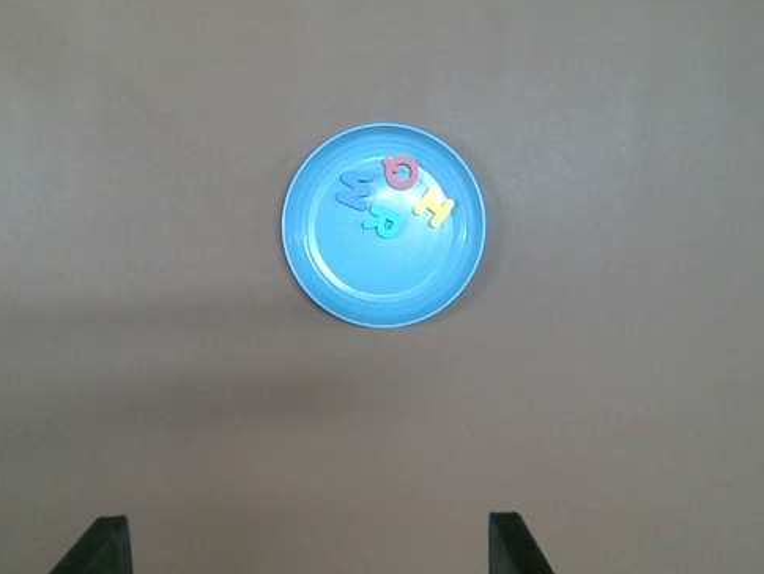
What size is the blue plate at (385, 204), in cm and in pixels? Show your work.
Real size ~ 19.7 cm
Edge pixels: (384, 123), (384, 327)
Size in pixels = 327 - 123 = 204 px
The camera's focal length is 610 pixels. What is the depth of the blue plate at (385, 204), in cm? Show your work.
Depth = focal length * real size / size in pixels = 610 * 19.7 / 204 = 58.9 cm
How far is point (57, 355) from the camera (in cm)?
65.7
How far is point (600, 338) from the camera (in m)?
0.611
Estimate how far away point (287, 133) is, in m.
0.613
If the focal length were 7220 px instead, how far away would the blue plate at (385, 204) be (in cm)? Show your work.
Depth = focal length * real size / size in pixels = 7220 * 19.7 / 204 = 697.2 cm
